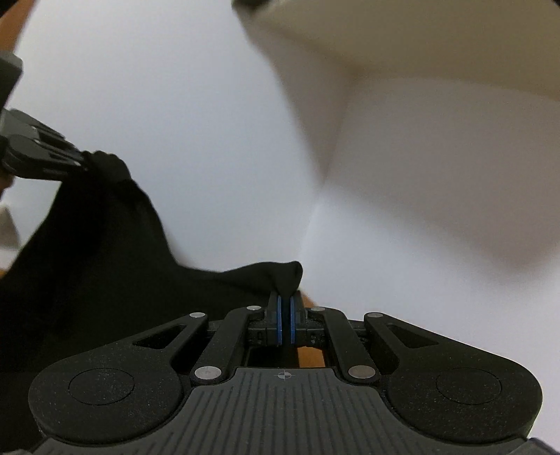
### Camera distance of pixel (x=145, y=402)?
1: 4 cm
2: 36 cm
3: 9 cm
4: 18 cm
1

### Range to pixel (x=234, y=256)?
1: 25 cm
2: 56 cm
2

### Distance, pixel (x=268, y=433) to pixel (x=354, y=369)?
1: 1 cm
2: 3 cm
2

